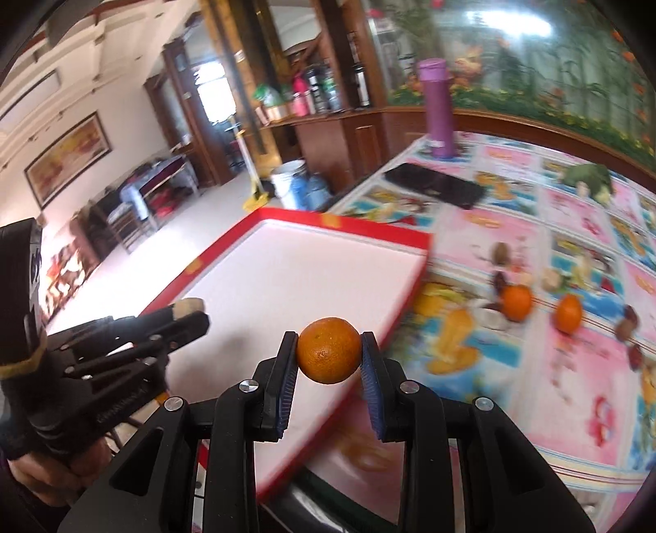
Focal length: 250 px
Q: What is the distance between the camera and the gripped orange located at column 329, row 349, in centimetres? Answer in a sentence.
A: The distance from the camera to the gripped orange located at column 329, row 349 is 10.2 centimetres.
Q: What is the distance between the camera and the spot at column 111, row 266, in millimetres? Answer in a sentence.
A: From the lens, the spot at column 111, row 266 is about 2535 millimetres away.
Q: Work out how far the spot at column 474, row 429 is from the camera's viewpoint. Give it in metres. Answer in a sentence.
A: The camera is separated from the spot at column 474, row 429 by 0.054 metres.
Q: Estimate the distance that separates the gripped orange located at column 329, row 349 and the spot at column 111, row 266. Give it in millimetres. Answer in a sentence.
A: As the crow flies, the gripped orange located at column 329, row 349 to the spot at column 111, row 266 is 3823 millimetres.
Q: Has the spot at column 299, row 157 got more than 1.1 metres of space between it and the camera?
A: yes
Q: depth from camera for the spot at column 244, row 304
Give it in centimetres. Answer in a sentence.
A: The spot at column 244, row 304 has a depth from the camera of 25.2 centimetres.
